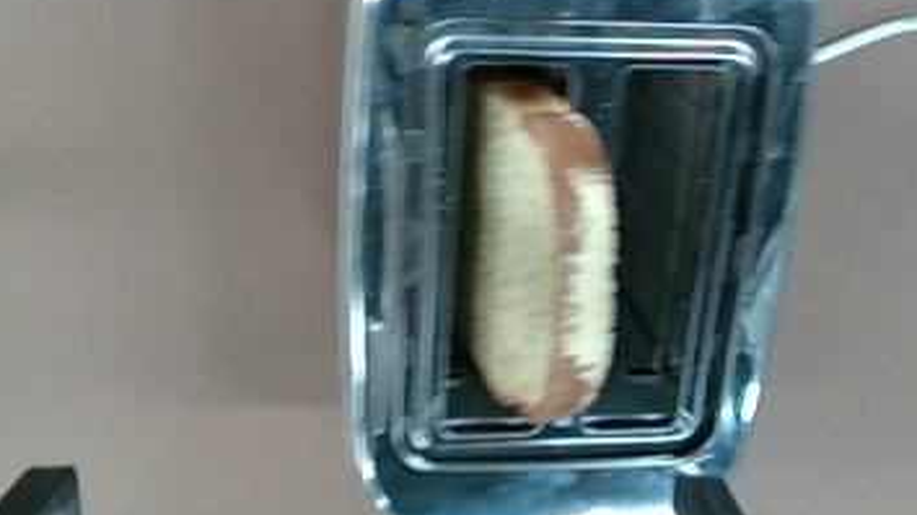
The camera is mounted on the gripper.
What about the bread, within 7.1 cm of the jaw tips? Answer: No.
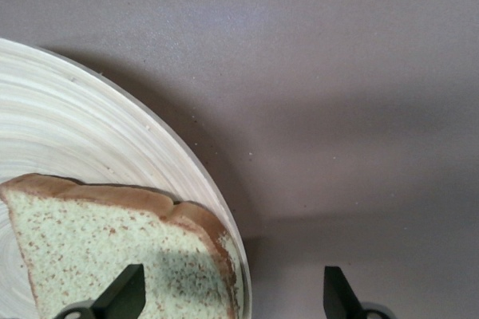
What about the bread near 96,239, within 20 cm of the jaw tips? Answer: Yes.
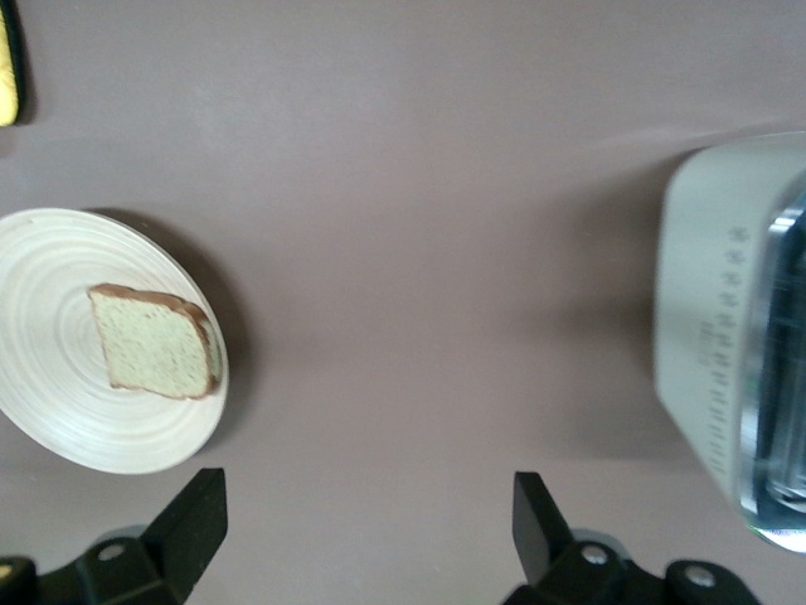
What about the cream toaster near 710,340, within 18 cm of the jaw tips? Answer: No.
